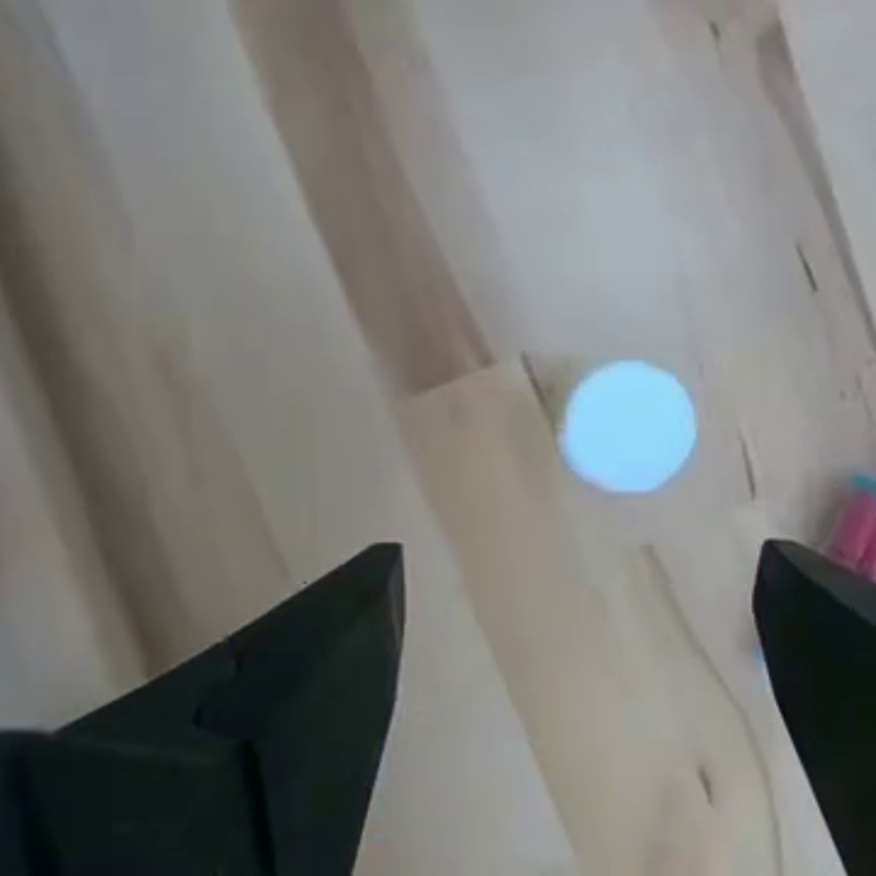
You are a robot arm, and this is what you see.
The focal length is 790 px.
[request] To be horizontally centred in the wrist-camera photo, does the small white-capped bottle need to move right or left?
[reply] left
[request] Considering the gripper fingers open to 4 cm, is the small white-capped bottle narrow enough to fit between them? Write 1 for yes and 0 for no.
[reply] 1
